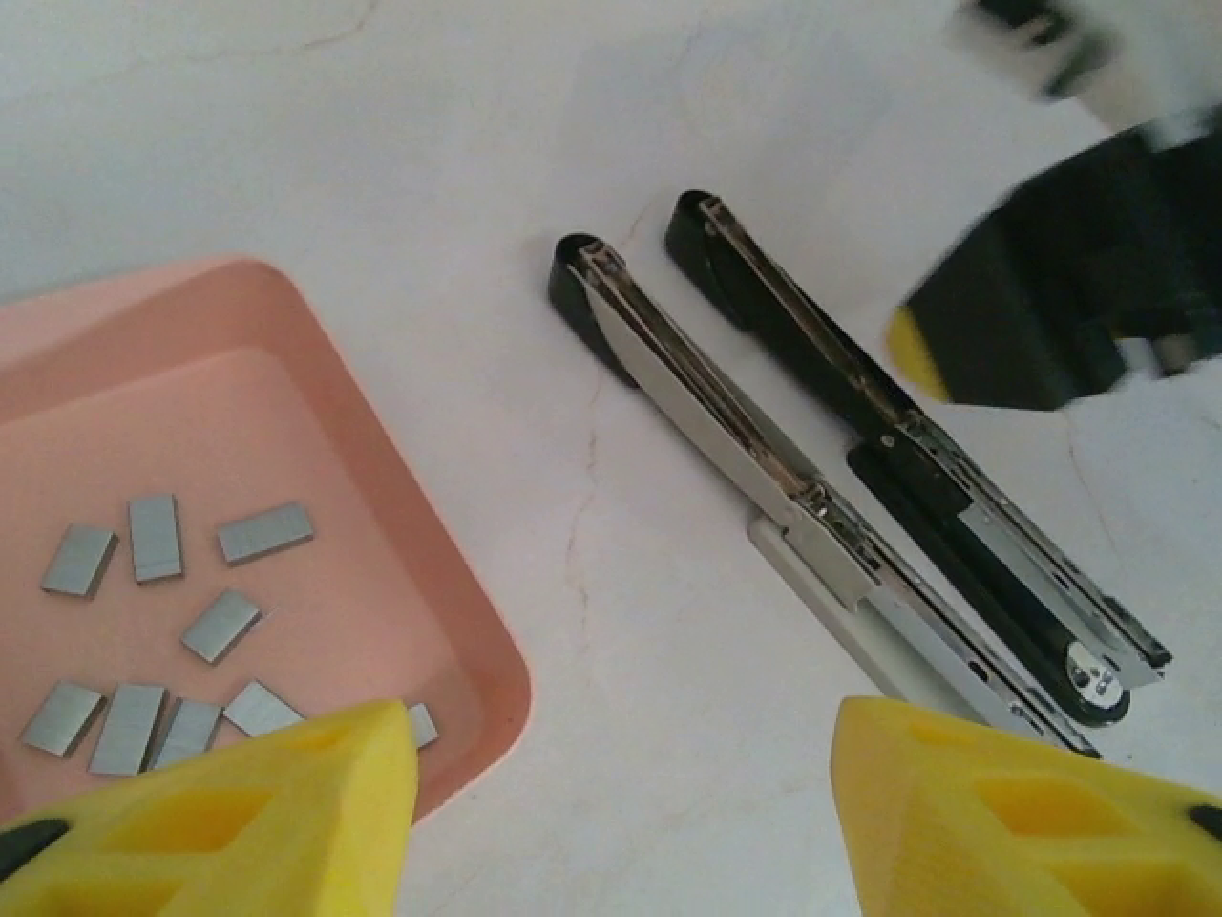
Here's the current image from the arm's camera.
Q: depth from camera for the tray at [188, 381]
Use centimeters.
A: About 25.9 cm.
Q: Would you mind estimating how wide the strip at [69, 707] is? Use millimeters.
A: Somewhere near 14 mm.
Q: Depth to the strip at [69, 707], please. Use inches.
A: The strip at [69, 707] sits about 8.0 in away.
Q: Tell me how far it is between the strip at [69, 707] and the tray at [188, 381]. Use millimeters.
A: Around 110 mm.
